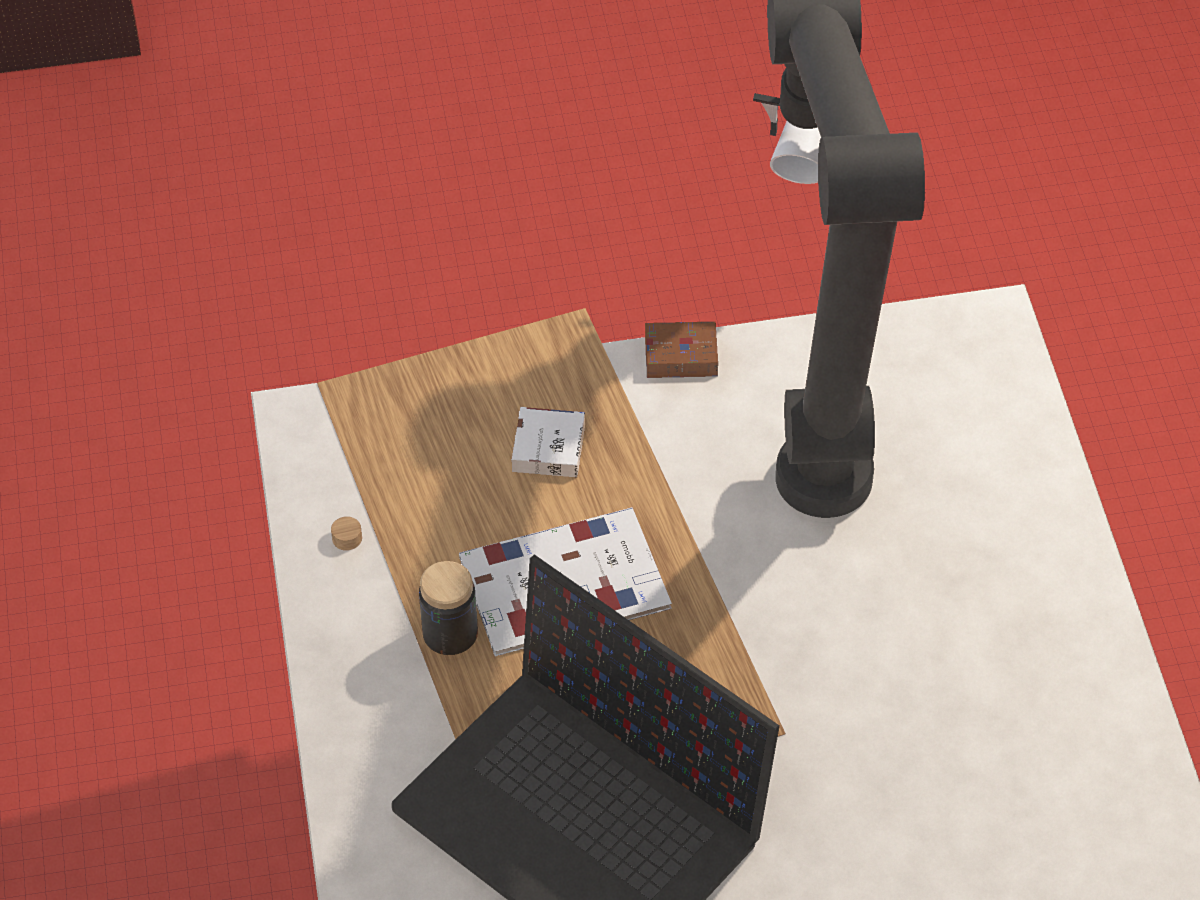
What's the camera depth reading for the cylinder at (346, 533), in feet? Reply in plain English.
It's about 11.5 ft away.
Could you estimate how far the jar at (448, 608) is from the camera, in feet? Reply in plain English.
That's 10.9 ft.
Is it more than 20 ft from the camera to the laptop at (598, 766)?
No
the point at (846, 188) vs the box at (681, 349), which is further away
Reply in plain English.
That's the box at (681, 349).
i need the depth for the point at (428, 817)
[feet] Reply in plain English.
Roughly 10.7 ft.
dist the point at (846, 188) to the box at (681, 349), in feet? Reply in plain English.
Estimated: 2.5 ft.
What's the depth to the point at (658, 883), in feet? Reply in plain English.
The point at (658, 883) sits about 10.5 ft away.
